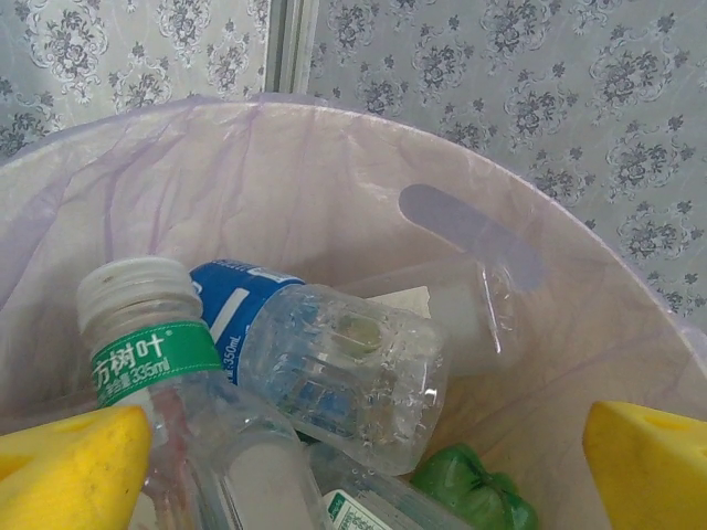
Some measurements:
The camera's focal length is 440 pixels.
true distance the bin at column 331, row 188 to the point at column 161, row 313: 0.114 m.
closest to lens, the green label at column 166, row 364 or the blue-labelled bottle at column 343, row 364: The green label.
the bin at column 331, row 188 distance from lens: 0.231 m.
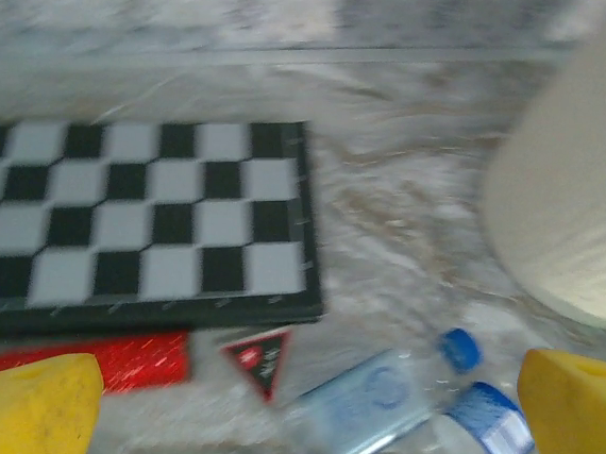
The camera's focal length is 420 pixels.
true distance the chessboard at column 137, row 218 to the red strip at column 132, row 358: 0.108 m.
closest to lens, the chessboard at column 137, row 218 or the point at column 293, row 22: The chessboard at column 137, row 218.
the red strip at column 132, row 358 distance from lens: 0.298 m.
